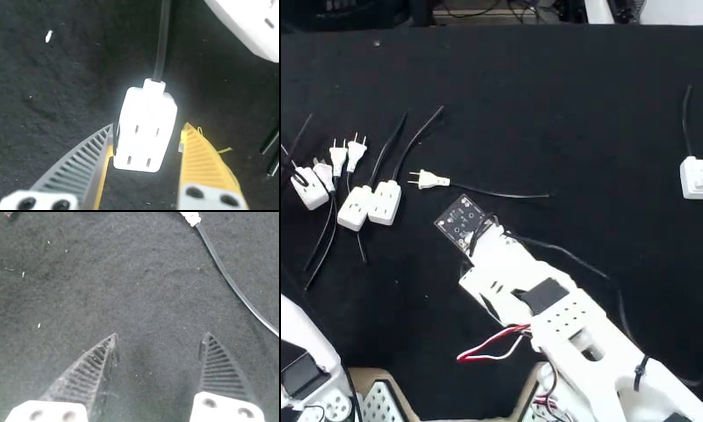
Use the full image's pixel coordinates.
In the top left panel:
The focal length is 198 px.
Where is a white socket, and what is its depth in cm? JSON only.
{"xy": [146, 110], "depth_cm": 10.9}
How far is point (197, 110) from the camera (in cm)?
12.6
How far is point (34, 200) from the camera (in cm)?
7.0
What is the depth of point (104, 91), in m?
0.12
